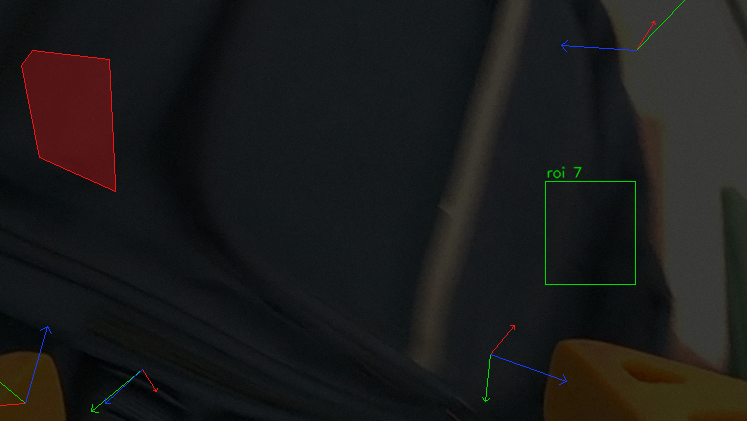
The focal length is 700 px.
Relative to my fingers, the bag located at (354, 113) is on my right.
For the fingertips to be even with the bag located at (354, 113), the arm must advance 146 mm.
